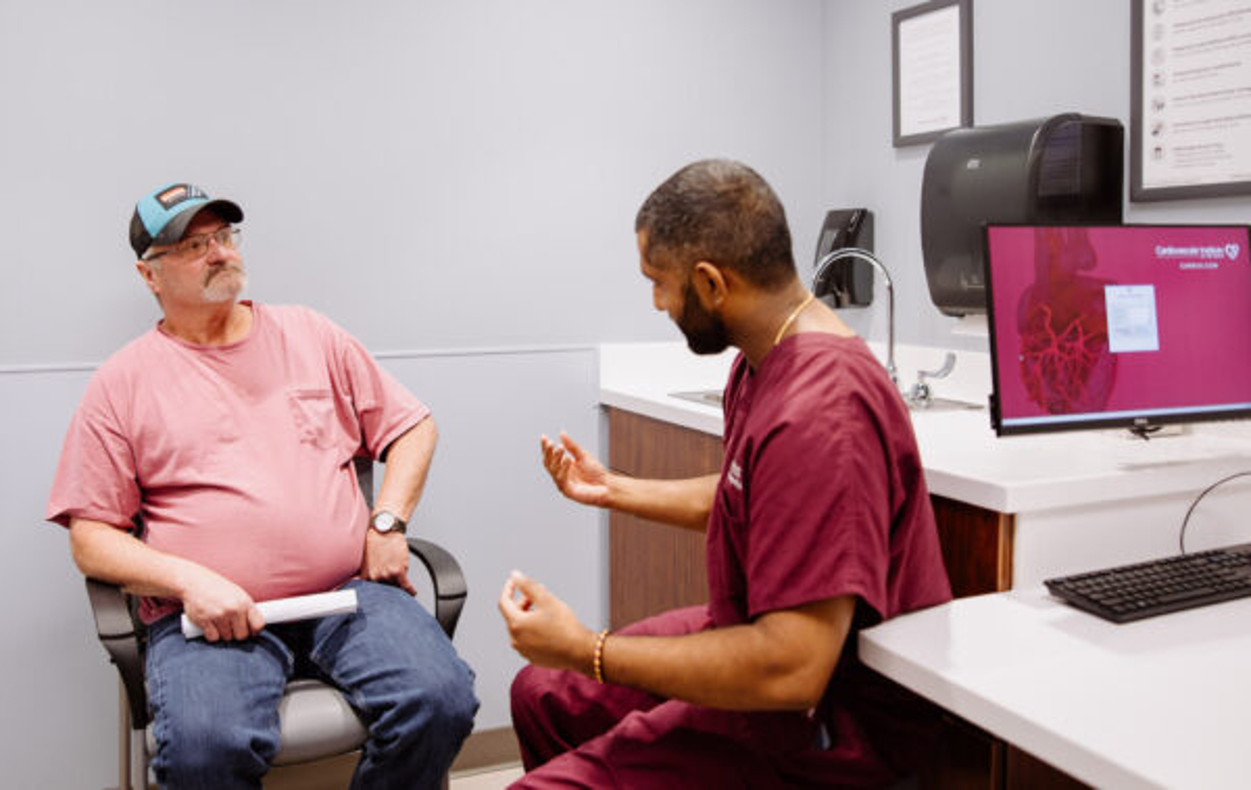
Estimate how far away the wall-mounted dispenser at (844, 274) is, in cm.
286.3
